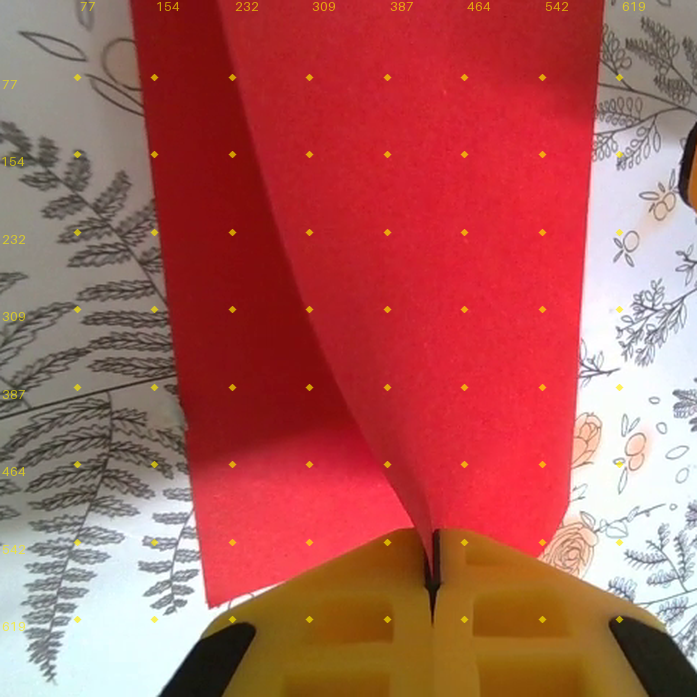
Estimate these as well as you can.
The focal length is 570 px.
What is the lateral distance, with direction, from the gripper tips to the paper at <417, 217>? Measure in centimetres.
0.3 cm left
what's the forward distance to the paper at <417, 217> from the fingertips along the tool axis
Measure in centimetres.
About 4.6 cm
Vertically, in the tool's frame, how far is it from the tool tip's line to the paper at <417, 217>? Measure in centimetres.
4.6 cm up
